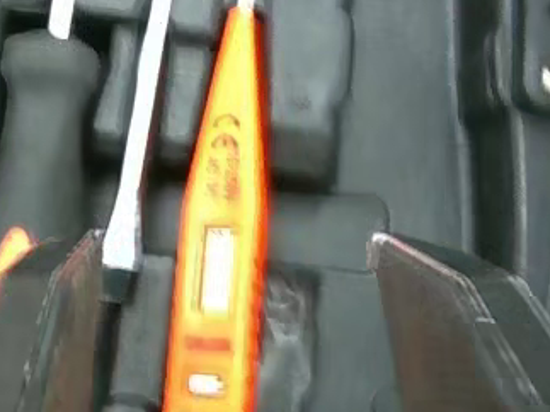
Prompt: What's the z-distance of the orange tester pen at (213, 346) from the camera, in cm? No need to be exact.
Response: 14 cm

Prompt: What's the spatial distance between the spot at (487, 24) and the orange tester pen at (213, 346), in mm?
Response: 96 mm

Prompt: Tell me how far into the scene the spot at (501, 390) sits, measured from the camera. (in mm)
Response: 66 mm

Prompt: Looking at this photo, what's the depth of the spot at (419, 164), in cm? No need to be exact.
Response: 17 cm

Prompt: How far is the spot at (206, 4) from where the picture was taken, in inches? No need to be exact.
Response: 6 in

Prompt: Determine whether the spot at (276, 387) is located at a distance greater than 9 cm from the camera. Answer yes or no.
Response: yes

